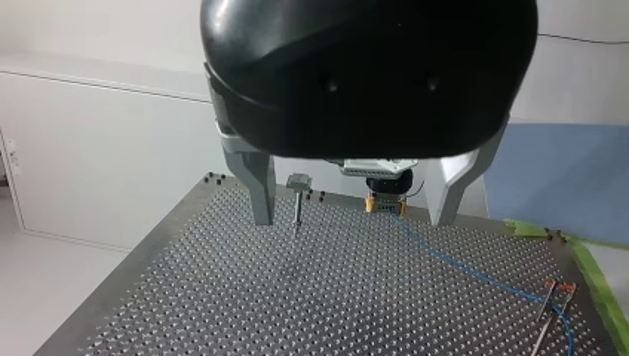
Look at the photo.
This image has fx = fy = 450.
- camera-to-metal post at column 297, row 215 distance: 90.7 cm
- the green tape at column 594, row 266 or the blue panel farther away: the blue panel
